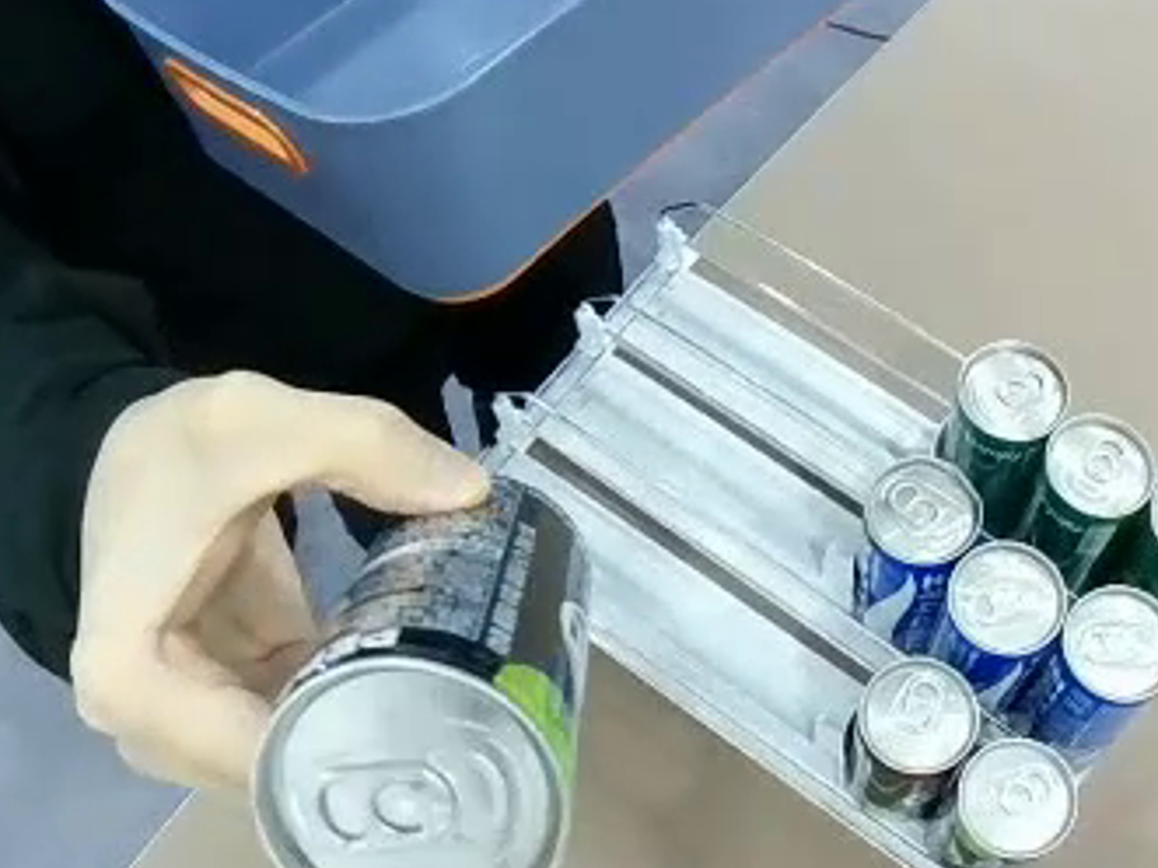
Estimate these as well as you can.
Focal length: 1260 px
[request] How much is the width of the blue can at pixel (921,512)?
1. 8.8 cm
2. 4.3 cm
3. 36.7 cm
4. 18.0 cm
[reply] 2
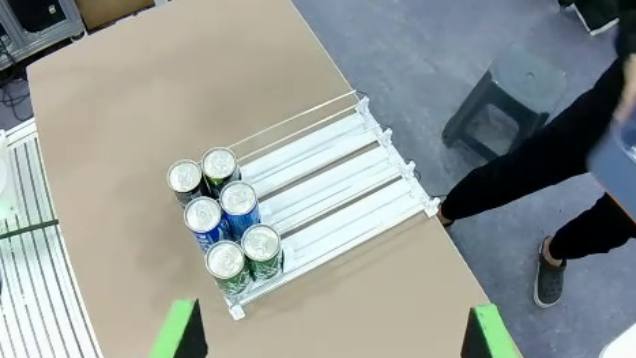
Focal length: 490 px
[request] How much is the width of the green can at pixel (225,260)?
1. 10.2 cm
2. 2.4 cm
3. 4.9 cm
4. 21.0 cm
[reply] 3
